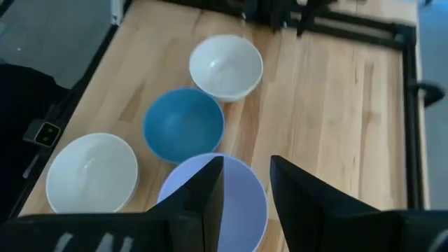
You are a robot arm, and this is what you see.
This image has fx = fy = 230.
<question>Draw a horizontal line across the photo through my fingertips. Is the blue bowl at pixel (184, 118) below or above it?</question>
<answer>above</answer>
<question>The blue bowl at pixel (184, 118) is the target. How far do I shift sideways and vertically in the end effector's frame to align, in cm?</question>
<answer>left by 10.2 cm, then down by 9.8 cm</answer>
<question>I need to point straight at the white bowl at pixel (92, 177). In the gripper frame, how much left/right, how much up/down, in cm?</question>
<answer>left by 25.9 cm, then down by 17.8 cm</answer>
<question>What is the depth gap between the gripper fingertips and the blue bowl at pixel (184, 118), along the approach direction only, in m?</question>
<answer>0.359 m</answer>
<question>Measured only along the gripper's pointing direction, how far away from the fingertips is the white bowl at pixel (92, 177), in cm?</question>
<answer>25.8 cm</answer>
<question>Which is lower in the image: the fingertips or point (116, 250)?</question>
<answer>point (116, 250)</answer>
